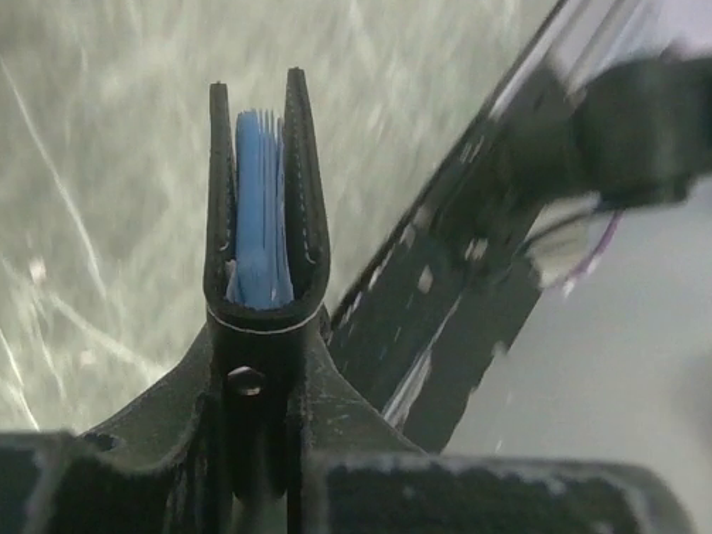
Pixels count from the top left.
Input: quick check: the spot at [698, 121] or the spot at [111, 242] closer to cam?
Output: The spot at [111, 242] is closer.
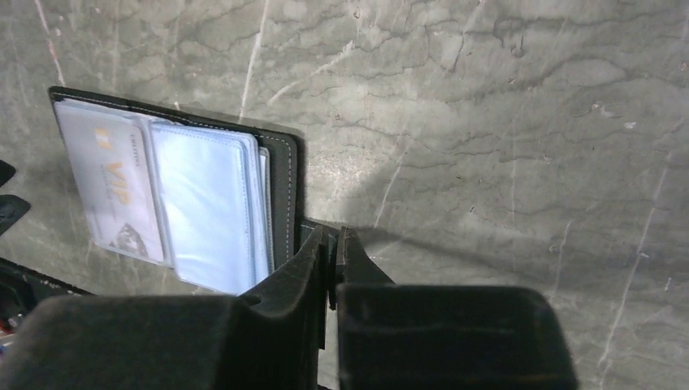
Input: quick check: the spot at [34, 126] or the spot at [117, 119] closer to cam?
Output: The spot at [117, 119] is closer.
